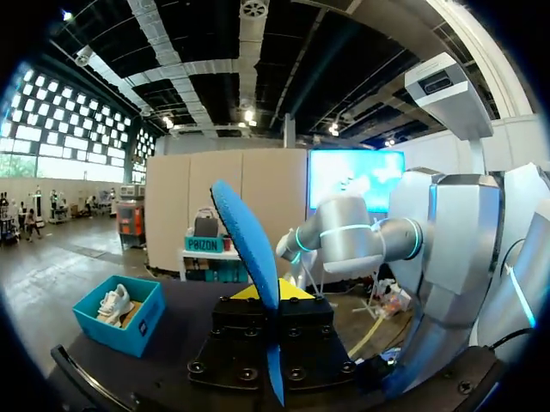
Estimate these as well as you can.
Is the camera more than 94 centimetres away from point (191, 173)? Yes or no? yes
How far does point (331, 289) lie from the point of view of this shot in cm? 234 centimetres.
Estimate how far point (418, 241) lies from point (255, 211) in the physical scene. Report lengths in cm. roughly 198 centimetres
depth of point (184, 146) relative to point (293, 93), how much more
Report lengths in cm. The gap is 222 centimetres.
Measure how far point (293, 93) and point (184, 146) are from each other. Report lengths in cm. About 516 centimetres apart.
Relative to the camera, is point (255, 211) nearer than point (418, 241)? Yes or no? no
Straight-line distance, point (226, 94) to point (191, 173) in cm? Estimated: 432 centimetres.
